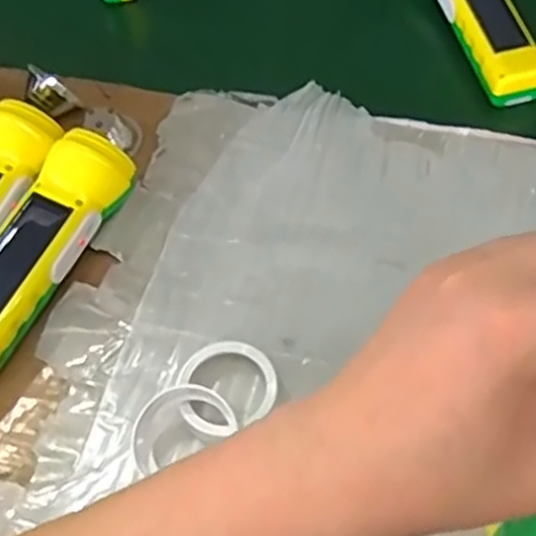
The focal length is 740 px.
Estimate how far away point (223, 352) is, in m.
0.38
